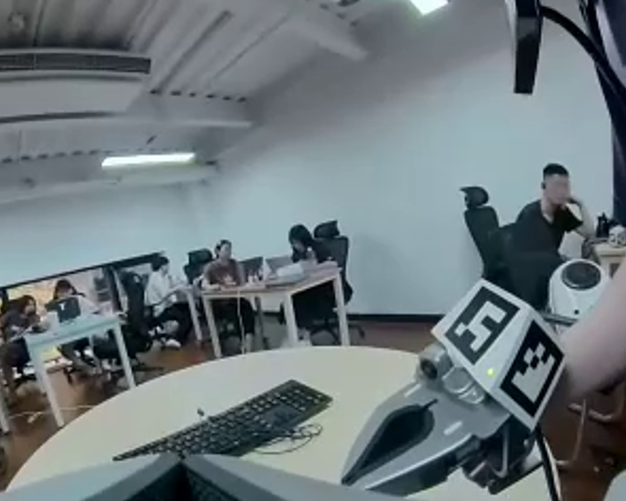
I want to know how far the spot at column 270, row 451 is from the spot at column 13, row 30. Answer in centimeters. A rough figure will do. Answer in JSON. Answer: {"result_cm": 283}
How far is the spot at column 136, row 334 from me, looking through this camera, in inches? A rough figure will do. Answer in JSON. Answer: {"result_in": 106}
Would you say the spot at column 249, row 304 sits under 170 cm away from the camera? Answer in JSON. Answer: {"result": false}
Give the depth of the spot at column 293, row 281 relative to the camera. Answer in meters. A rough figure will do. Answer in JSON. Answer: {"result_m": 2.70}
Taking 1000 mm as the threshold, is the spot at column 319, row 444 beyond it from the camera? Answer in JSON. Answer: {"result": false}
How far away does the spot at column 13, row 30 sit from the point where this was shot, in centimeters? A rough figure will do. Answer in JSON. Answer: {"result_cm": 138}
